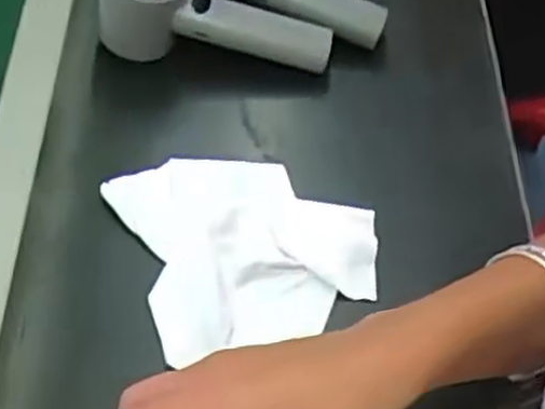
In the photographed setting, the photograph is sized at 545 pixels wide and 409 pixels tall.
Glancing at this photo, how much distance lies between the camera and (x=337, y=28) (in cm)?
57.4

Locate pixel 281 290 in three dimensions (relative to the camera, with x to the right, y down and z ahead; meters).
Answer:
(0.005, 0.051, 0.460)

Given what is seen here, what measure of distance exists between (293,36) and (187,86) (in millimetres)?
80

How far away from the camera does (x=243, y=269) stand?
45.9 centimetres

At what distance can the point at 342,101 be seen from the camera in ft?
1.887

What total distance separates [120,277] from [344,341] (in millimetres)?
168

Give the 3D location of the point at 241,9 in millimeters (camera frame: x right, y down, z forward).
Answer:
(-22, -130, 553)

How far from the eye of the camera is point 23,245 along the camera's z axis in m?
0.463

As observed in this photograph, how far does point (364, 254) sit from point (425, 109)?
15.5 centimetres

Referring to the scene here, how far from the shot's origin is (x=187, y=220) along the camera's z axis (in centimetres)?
47.1

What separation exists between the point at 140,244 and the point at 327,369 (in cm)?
17.9

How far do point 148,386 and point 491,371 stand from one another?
0.161 meters

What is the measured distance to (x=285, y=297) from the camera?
459 millimetres

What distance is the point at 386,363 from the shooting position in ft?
1.076

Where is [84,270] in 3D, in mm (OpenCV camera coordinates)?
(-109, 39, 459)

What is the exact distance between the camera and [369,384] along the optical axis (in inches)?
12.79

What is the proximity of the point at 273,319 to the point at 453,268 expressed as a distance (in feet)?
0.631

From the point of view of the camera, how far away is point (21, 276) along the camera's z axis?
1.508ft
